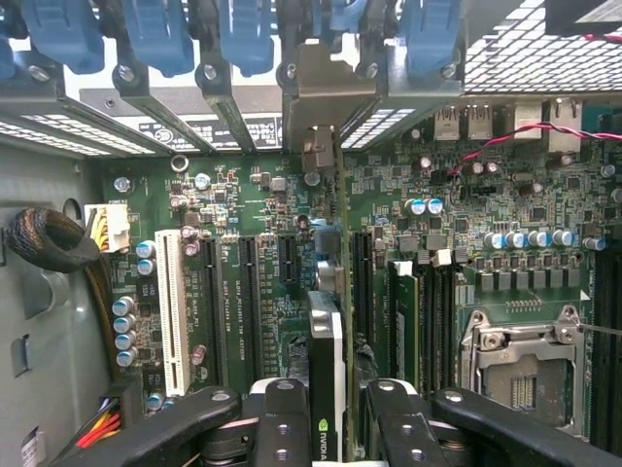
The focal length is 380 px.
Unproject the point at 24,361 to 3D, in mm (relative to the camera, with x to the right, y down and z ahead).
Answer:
(-111, 48, 147)

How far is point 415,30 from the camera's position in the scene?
3.33 inches

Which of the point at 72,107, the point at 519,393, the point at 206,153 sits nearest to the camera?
the point at 72,107

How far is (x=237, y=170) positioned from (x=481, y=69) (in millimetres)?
123

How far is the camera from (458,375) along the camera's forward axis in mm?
220

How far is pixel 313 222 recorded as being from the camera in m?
0.202

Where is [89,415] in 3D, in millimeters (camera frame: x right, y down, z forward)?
(-110, 89, 188)

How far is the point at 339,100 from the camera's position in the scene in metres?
0.101

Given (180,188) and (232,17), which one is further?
(180,188)

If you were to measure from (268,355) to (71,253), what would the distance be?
0.112 meters

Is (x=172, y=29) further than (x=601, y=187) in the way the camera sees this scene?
No

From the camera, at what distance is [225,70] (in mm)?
94

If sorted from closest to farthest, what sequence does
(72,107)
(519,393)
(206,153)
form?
1. (72,107)
2. (206,153)
3. (519,393)

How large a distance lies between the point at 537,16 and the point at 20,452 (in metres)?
0.223

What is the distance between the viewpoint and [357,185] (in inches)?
8.22

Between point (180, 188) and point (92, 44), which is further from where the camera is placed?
point (180, 188)

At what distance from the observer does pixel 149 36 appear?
80 millimetres

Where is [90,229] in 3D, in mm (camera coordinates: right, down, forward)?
(-100, -4, 173)

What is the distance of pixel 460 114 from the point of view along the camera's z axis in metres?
0.195

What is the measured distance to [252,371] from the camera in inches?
8.35

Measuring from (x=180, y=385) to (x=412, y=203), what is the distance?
6.09 inches

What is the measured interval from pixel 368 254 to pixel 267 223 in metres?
0.057
